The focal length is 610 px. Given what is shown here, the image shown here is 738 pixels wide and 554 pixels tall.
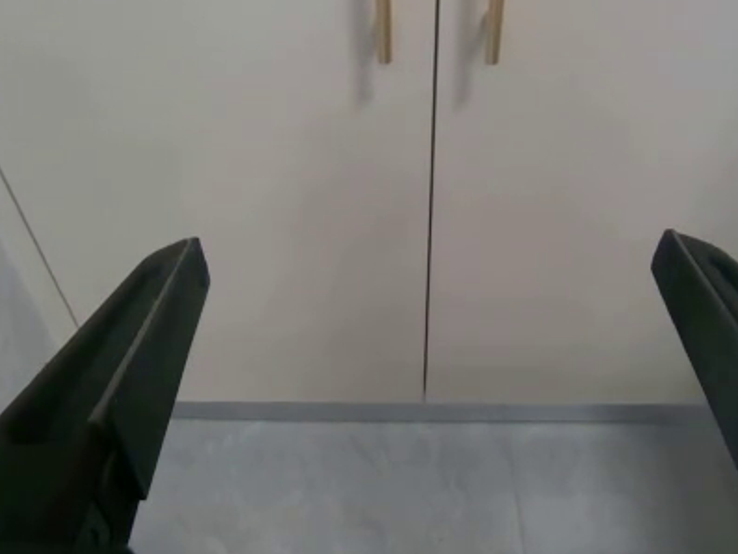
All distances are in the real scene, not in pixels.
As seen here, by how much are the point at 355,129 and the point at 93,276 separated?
1.026 ft

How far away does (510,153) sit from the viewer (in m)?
0.504

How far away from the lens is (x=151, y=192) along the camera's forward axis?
0.542 meters

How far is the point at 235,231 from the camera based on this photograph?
56.9 cm

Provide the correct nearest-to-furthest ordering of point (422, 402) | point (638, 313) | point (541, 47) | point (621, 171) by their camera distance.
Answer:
point (541, 47) → point (621, 171) → point (638, 313) → point (422, 402)

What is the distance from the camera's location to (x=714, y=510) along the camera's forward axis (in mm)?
736

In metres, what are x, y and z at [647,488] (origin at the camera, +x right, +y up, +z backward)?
(0.358, -0.271, -0.760)

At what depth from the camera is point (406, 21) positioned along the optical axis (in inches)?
17.10

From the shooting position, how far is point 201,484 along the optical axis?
2.567 ft

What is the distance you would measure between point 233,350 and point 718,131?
522 millimetres

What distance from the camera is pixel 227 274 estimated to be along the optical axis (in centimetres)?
60.5

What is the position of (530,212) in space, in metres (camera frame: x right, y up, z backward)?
(0.146, 0.058, -0.545)

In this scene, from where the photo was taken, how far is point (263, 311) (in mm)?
639

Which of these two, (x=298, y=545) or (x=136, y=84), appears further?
(x=298, y=545)

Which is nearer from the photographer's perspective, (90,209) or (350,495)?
(90,209)

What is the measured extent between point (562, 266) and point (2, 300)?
21.41 inches

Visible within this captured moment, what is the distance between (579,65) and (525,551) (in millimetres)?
551

